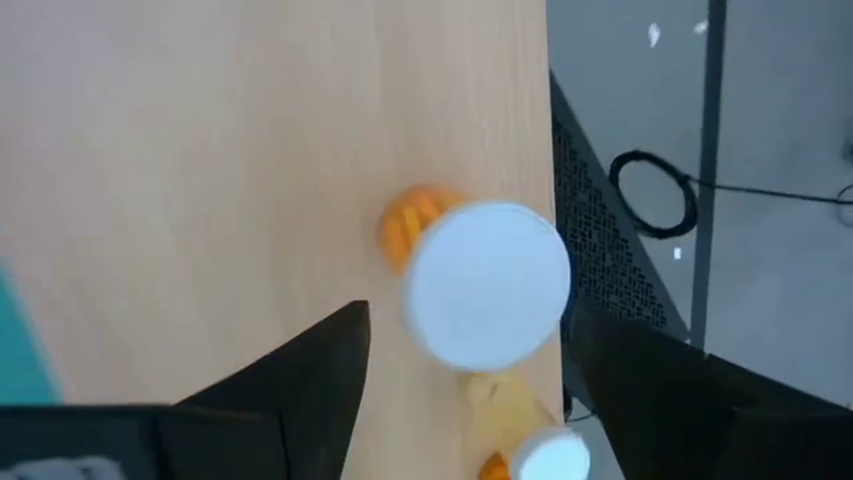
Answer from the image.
1. Tell the distance of the fingers tips to the white cap seen at (489, 272). Give it in mm. Roughly is fine. Number only.
12
